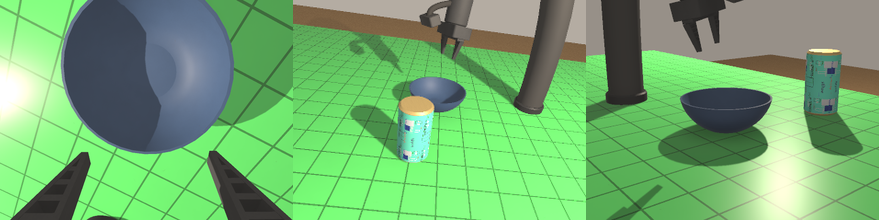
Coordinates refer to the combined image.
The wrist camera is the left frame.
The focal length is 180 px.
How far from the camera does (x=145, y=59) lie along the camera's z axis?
206 mm

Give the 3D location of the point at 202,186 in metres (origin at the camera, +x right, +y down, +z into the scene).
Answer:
(0.081, 0.111, 0.258)

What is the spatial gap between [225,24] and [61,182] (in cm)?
20.4

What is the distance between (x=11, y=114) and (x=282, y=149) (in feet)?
1.223

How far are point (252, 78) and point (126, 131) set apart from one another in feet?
0.512

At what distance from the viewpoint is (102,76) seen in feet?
0.684

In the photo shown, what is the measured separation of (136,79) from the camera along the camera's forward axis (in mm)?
214

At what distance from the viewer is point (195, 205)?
10.65 inches

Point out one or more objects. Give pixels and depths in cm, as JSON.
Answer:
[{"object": "bowl", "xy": [147, 71], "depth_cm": 21.0}]

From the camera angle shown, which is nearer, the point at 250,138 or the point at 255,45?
the point at 255,45

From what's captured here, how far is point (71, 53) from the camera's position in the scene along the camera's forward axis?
0.564ft

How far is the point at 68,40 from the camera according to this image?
162 millimetres

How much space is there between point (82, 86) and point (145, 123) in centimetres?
8.3

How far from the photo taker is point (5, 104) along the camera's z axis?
0.255 m

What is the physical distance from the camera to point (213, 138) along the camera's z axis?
0.758 ft

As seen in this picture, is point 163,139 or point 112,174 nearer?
point 163,139

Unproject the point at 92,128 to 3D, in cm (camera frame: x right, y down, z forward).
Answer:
(-5.7, 1.9, 18.9)

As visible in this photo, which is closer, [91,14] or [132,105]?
[91,14]
